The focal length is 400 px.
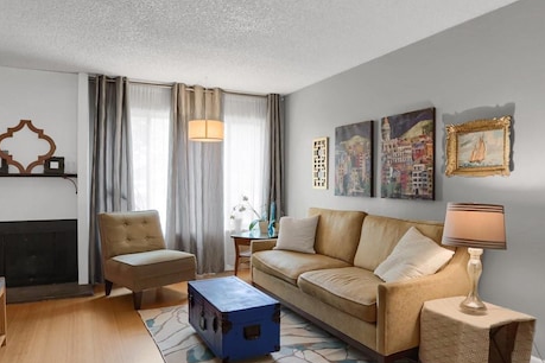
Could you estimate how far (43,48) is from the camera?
3.92 m

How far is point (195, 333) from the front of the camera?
11.1ft

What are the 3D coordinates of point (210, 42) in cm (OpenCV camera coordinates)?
(-57, -130, 368)

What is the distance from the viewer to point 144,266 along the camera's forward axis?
405 centimetres

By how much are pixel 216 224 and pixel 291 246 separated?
1563 millimetres

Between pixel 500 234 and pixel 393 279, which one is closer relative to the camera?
pixel 500 234

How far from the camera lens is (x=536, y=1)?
2.64 meters

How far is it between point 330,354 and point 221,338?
2.74ft

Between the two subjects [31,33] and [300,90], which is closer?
[31,33]

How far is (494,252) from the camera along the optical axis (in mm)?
2916

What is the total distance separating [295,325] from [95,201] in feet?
9.78

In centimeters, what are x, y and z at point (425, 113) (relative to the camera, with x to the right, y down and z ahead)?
(137, -61, 347)

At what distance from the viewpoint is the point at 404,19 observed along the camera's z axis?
3.09 metres

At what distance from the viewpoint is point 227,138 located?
5.73 meters

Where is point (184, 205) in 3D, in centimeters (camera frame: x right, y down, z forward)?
(-119, 33, 540)

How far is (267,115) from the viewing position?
595 centimetres

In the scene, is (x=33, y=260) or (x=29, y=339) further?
(x=33, y=260)

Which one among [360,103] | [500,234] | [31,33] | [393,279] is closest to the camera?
[500,234]

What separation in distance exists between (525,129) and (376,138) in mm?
1588

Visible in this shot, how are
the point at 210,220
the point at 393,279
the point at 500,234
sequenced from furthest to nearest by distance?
the point at 210,220 → the point at 393,279 → the point at 500,234

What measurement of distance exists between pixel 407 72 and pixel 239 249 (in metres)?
3.09

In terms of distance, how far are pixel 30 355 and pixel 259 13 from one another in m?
3.09

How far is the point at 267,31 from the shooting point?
339 centimetres
